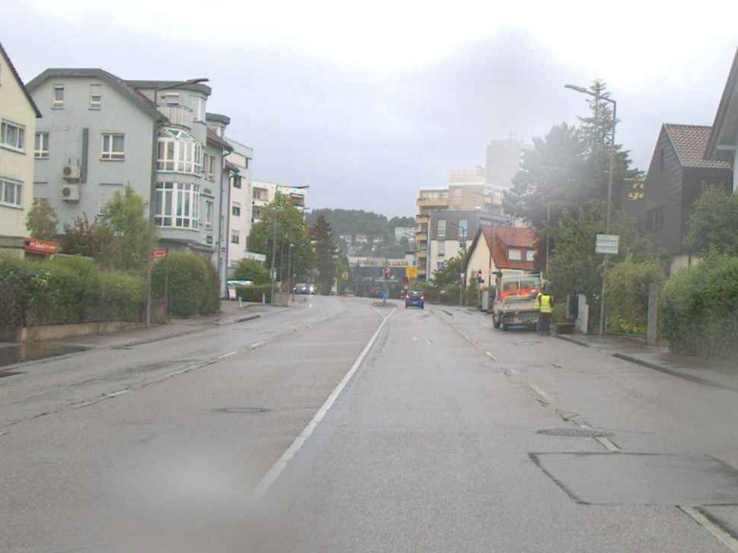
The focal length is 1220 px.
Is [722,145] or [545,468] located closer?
[545,468]

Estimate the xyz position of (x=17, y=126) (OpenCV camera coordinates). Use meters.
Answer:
(-17.29, -7.07, 62.45)

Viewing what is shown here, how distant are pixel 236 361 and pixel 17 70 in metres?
39.8

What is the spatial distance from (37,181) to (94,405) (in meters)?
57.6

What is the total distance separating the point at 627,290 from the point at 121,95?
1552 inches

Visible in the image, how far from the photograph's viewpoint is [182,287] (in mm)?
56875

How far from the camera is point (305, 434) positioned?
13.4m

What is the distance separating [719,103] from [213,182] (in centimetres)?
4230

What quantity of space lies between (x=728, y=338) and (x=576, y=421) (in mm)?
12486

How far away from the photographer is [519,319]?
49951mm

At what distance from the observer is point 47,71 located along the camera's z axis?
234ft

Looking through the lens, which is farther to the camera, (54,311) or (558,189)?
(558,189)

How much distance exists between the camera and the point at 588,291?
161ft

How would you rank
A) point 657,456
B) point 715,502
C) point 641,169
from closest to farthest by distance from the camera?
point 715,502, point 657,456, point 641,169

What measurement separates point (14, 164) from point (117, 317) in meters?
23.8

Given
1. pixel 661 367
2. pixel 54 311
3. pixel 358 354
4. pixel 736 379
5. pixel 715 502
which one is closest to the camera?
pixel 715 502

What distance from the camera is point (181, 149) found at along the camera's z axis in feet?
232

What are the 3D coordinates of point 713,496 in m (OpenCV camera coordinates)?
(2.71, 1.66, 9.39)

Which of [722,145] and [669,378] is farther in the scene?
[722,145]

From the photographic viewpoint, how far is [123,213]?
213 ft

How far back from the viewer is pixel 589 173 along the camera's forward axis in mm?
69604

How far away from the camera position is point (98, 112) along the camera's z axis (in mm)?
71184

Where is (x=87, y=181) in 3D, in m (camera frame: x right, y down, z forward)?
(-15.90, -5.14, 71.32)
